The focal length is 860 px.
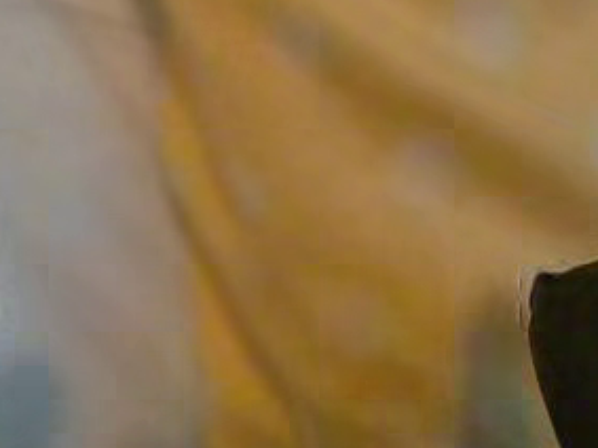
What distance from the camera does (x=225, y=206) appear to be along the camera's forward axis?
0.178 metres

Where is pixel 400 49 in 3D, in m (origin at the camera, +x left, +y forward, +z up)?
(-0.016, 0.146, 0.029)

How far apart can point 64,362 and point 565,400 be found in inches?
4.78

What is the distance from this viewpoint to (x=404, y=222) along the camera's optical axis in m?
0.150

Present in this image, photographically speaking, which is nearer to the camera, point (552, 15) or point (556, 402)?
point (556, 402)

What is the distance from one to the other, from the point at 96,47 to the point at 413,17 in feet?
0.342

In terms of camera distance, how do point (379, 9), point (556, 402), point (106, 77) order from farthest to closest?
point (106, 77)
point (379, 9)
point (556, 402)

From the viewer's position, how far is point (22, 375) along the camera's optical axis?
0.184m

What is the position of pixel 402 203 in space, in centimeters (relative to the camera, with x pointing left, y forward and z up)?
(-1.7, 14.9, 0.3)

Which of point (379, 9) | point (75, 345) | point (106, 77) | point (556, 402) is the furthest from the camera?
point (106, 77)

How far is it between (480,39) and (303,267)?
0.050 meters

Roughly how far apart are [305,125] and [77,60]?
0.293ft

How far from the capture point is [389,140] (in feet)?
0.488

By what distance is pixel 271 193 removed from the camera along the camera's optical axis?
16.2 cm

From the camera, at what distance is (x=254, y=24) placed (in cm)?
15.7

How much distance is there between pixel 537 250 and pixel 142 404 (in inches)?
3.70

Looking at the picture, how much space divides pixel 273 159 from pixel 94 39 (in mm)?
87

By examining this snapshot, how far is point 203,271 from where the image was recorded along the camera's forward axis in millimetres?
202

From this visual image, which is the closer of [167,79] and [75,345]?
[75,345]

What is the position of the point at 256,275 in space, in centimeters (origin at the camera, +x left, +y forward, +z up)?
(0.9, 17.0, -1.0)

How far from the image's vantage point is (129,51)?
22.4cm

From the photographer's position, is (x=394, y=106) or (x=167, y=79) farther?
(x=167, y=79)

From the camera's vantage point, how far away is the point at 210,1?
0.539ft
